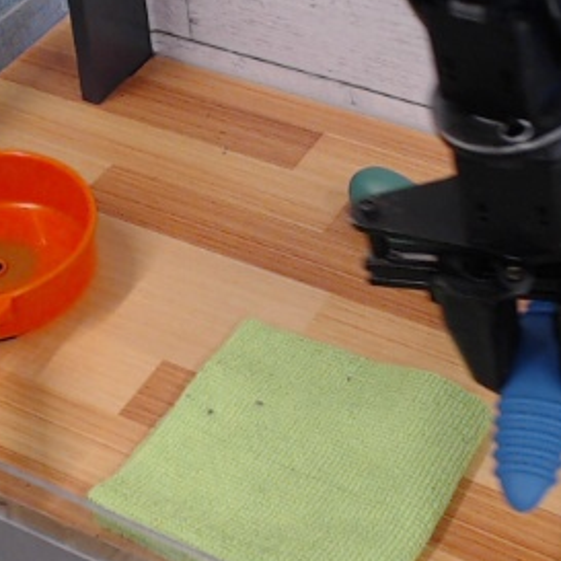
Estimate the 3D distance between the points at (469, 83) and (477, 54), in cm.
1.0
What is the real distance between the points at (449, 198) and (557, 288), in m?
0.040
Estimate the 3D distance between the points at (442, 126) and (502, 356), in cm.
10.1
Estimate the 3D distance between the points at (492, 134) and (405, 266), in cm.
7.4
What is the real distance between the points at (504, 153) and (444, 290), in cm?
6.5
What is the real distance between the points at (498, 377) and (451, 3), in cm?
13.6
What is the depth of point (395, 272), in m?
0.373
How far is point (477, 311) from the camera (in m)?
0.359
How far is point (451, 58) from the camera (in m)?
0.299
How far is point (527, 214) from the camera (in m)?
0.328
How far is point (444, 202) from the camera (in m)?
0.357
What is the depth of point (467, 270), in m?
0.357
